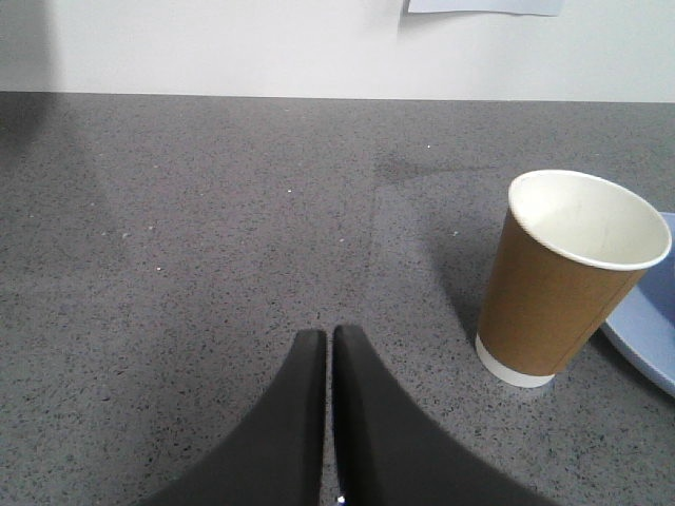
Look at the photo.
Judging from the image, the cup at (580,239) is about 14.1 cm long.
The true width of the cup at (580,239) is 7.8 cm.
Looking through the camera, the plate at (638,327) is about 39.0 cm away.
